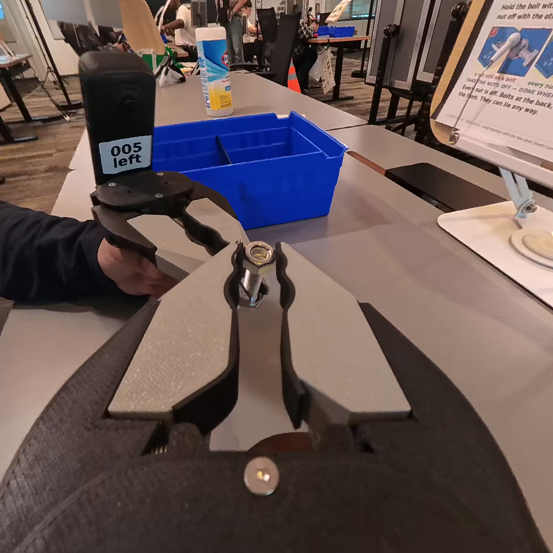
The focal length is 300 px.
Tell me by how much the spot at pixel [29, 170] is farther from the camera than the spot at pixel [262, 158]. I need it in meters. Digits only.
2.035
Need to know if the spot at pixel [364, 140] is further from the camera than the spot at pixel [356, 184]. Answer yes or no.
yes
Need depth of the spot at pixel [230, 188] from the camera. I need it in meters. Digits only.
0.364
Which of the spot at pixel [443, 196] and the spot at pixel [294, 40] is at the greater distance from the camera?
spot at pixel [294, 40]
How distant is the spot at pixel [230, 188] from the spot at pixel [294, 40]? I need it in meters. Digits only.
2.159
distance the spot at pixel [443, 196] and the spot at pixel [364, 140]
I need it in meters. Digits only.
0.294
